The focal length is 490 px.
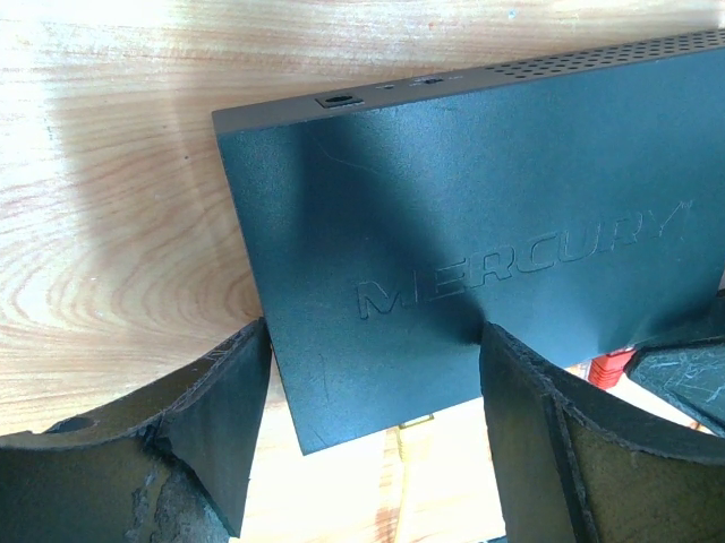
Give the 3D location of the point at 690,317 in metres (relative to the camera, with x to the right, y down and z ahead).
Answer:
(0.120, 0.017, 0.174)

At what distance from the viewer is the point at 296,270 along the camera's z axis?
0.118 metres

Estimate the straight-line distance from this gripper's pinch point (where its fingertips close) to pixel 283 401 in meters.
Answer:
0.045

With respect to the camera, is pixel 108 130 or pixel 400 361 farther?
pixel 400 361

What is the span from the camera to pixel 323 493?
0.199 meters

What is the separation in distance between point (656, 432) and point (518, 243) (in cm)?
7.1

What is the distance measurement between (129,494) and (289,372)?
0.069 m

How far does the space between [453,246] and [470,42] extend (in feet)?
0.181

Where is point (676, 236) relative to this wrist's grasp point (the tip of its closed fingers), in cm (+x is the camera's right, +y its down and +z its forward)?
(9.6, -3.0, 0.2)

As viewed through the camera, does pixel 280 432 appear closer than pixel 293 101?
No

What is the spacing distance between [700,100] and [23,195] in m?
0.174

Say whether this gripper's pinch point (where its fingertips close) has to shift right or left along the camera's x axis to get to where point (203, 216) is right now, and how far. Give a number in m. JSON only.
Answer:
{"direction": "left", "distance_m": 0.046}

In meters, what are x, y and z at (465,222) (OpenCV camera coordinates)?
(0.026, -0.013, 0.125)

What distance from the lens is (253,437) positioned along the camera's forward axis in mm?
126

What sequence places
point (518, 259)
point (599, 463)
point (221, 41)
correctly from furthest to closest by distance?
1. point (518, 259)
2. point (221, 41)
3. point (599, 463)

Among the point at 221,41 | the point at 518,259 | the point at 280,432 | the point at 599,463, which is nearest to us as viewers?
the point at 599,463

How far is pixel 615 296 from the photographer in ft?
0.512

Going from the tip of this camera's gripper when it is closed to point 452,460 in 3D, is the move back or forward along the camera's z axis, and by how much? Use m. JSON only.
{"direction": "forward", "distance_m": 0.065}

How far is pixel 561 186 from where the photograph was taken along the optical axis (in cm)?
12.8

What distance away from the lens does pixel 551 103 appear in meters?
0.116

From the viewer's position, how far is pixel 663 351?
0.163 meters

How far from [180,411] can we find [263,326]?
0.188ft

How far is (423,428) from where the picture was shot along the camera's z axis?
7.80 inches

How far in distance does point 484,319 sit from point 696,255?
80 millimetres

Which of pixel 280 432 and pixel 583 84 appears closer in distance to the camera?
pixel 583 84

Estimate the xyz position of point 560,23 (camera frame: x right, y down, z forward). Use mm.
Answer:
(55, -70, 135)

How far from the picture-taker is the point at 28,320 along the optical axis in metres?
0.131
